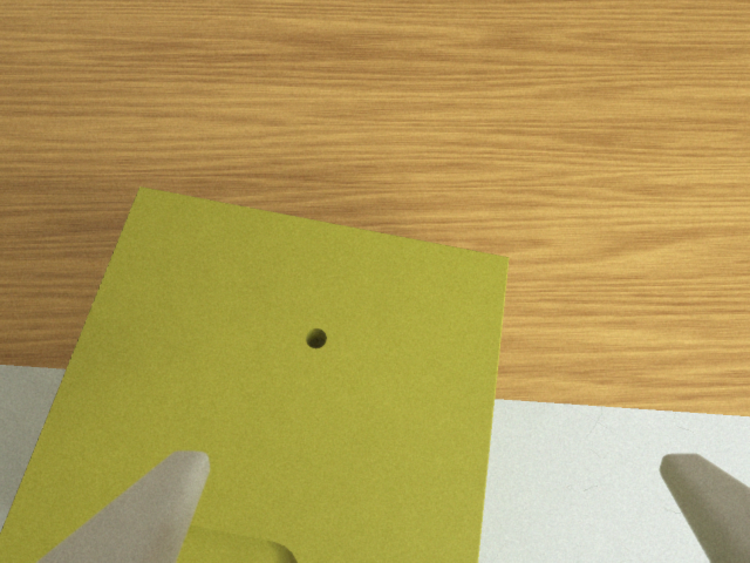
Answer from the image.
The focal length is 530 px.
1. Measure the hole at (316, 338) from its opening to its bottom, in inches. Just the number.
0.6
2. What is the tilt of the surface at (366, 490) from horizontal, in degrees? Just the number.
0
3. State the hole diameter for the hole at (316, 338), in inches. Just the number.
0.3
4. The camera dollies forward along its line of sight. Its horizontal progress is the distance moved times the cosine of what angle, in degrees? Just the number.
69
